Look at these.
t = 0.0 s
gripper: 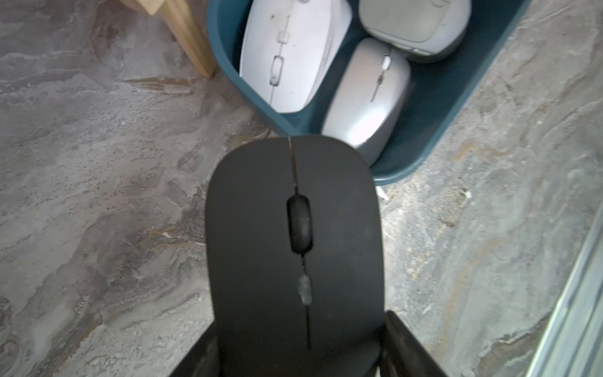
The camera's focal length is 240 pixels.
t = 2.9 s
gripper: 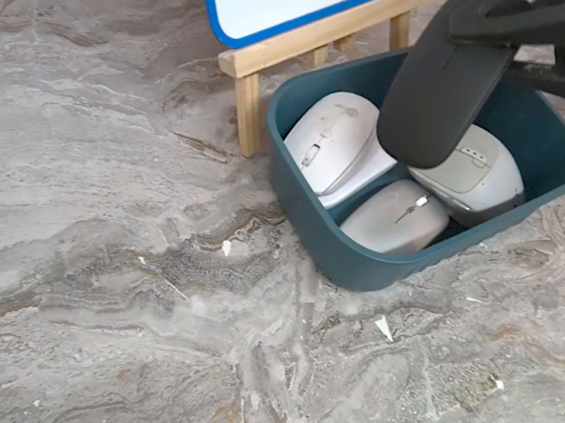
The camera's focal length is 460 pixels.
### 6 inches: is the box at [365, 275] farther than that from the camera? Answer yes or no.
yes

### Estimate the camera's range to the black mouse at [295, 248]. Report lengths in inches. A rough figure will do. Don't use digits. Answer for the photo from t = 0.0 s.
three inches

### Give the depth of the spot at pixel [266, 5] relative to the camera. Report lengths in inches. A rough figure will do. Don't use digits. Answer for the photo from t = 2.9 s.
thirteen inches

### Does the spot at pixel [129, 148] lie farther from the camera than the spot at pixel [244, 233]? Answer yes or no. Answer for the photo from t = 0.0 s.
yes

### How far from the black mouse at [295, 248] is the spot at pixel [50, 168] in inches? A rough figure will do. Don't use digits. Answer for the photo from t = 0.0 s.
eight inches

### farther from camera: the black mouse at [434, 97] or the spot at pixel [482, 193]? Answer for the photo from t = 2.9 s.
the spot at pixel [482, 193]

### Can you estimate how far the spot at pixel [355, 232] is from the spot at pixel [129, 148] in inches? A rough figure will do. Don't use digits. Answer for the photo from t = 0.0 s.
seven inches

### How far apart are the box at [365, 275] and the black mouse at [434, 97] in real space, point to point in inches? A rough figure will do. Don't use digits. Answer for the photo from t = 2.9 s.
four inches

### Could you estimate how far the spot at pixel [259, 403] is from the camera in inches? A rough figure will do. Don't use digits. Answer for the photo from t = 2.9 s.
eleven inches

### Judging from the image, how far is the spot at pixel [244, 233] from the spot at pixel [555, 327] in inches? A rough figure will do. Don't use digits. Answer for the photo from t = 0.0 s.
fourteen inches

